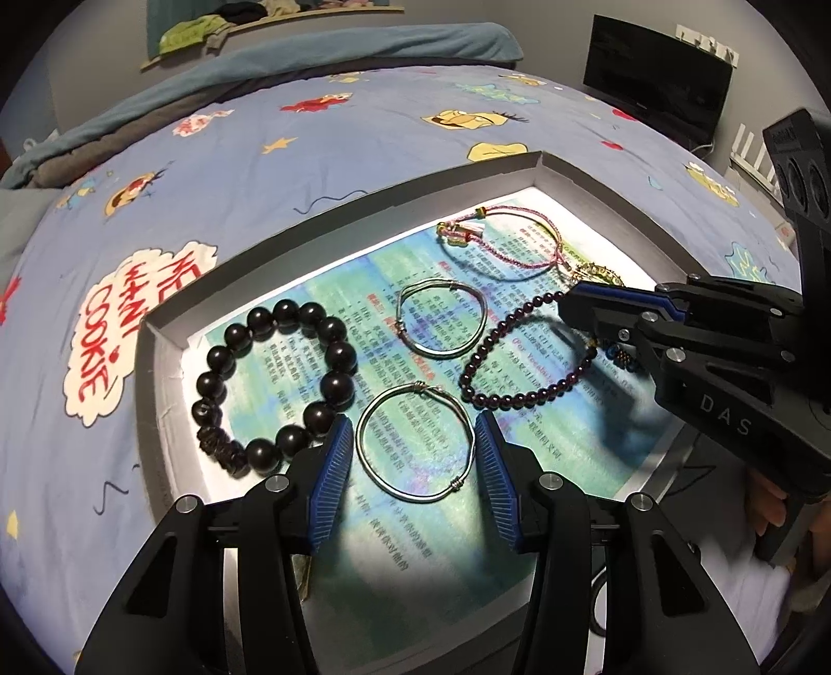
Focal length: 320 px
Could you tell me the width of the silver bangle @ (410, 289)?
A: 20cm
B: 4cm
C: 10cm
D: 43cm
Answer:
B
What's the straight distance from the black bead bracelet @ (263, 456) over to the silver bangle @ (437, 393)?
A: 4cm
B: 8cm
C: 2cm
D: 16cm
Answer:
B
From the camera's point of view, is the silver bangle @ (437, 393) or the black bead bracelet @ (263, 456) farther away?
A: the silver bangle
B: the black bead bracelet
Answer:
A
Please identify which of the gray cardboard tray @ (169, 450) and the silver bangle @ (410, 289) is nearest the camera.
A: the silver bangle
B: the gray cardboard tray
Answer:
B
